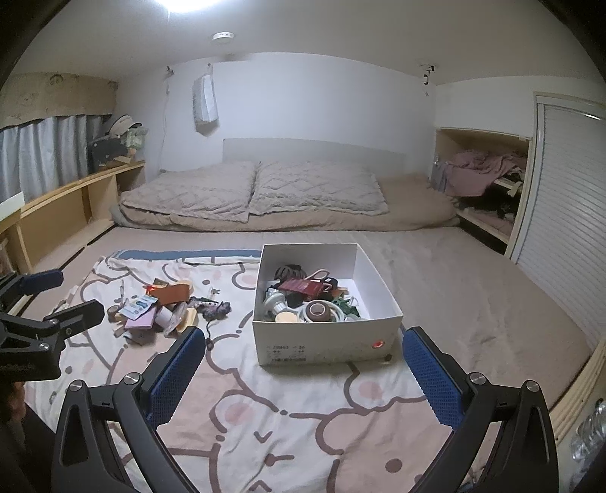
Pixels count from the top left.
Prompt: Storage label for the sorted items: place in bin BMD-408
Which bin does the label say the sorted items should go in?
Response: The label says they should go in bin BMD-408.

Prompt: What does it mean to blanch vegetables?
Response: boil briefly, then cool in ice water

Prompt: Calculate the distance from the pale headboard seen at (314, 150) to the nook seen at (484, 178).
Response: ~980 mm.

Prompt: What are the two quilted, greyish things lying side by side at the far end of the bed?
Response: They are pillows.

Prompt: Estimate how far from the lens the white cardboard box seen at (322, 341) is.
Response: ~357 mm.

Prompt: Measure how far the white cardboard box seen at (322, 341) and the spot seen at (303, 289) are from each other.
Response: ~147 mm.

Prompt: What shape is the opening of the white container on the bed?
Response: roughly rectangular

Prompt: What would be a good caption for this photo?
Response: A robot's grippers reach over a bed where small items are being sorted with an open box.

